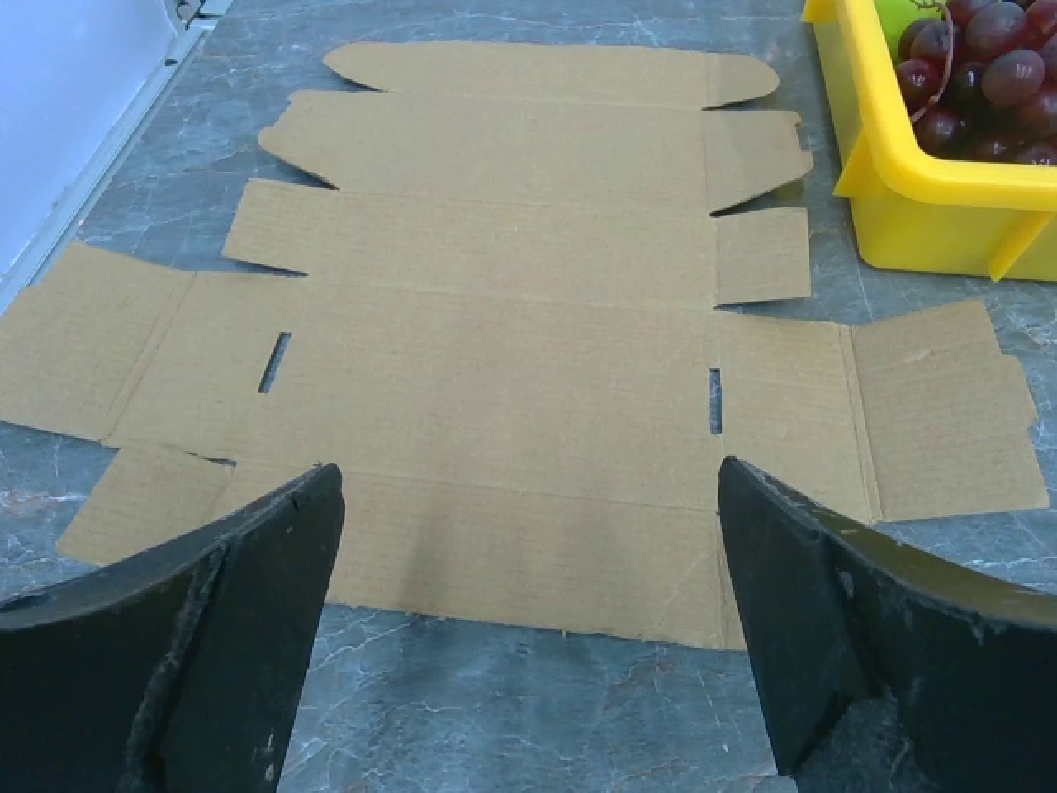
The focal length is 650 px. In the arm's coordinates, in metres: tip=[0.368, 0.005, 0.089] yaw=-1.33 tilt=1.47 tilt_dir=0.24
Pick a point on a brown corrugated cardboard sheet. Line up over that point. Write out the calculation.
Brown corrugated cardboard sheet: at (501, 321)
Where the gripper would land: (537, 589)
Offset right in the image ≈ -0.015 m
Offset up in the image ≈ 0.112 m
Image right, in the arm's axes = (cos(yaw), sin(yaw)) = (cos(-1.33), sin(-1.33)) = (0.238, -0.971)
Image up, in the arm's axes = (-sin(yaw), cos(yaw)) = (0.971, 0.238)
Move = offset right · image right + offset up · image up = -0.015 · (0.238, -0.971) + 0.112 · (0.971, 0.238) = (0.105, 0.041) m
Target = tip + move = (0.368, 0.005) + (0.105, 0.041) = (0.473, 0.046) m
Distance to move = √(0.105² + 0.041²) = 0.113 m
Lined up already (within 0.02 m)? 0.113 ≥ 0.02, so no
